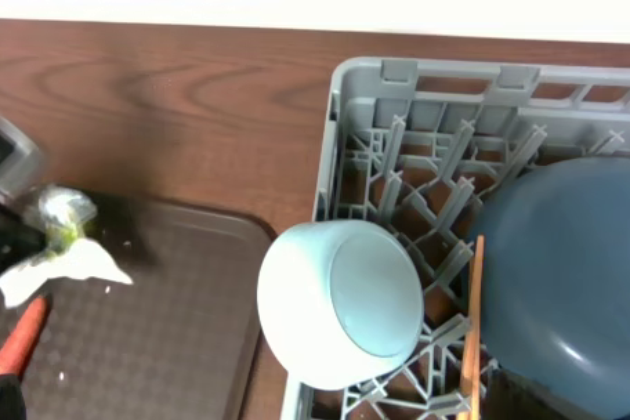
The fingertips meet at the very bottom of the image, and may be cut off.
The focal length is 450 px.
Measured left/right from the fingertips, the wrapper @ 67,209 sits seven inches left.
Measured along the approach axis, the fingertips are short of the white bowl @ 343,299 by six inches.
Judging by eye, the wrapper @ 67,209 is seventeen inches from the camera.
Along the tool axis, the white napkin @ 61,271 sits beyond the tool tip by twelve inches.
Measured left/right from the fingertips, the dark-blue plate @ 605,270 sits nine inches right.
